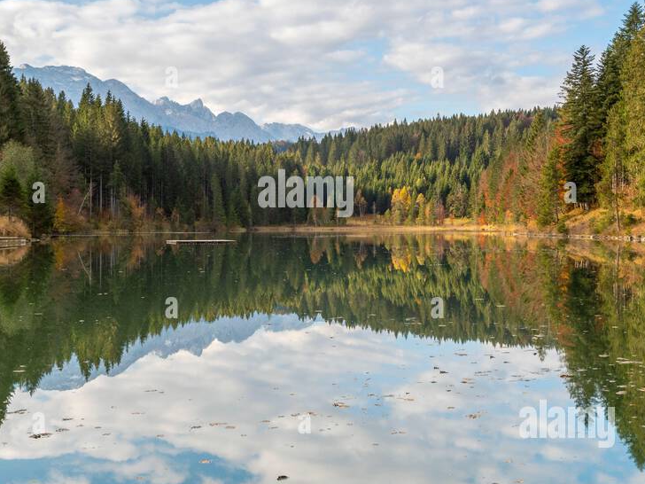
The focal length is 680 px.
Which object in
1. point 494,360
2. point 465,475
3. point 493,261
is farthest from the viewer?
point 493,261

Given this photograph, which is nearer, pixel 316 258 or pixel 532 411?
pixel 532 411

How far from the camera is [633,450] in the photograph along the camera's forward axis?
834cm

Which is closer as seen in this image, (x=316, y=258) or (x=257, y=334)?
(x=257, y=334)

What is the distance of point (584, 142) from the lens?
70.8 metres

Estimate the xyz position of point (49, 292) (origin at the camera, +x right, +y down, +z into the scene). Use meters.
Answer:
(-9.69, 1.77, 23.96)

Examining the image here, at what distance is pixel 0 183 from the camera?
56228mm

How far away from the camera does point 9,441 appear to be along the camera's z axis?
8704 mm

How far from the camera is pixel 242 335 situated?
55.4 feet

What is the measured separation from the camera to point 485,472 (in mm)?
7655

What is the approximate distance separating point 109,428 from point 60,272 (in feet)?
80.8

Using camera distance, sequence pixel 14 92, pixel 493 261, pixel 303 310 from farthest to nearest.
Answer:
1. pixel 14 92
2. pixel 493 261
3. pixel 303 310

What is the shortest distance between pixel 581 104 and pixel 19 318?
65.5 meters

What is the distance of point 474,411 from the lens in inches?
395

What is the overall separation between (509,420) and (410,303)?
1314 cm

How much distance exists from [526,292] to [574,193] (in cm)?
5259

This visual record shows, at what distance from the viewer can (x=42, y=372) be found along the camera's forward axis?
12317 mm

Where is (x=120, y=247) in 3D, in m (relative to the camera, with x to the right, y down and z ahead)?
(-17.75, 0.51, 59.58)

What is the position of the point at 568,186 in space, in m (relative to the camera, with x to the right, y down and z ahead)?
(25.59, -5.78, 71.73)

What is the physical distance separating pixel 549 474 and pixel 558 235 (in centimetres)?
6978

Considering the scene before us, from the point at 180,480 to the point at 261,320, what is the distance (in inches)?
473

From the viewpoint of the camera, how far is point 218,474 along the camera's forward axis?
7557 mm

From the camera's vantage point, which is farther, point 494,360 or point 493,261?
point 493,261
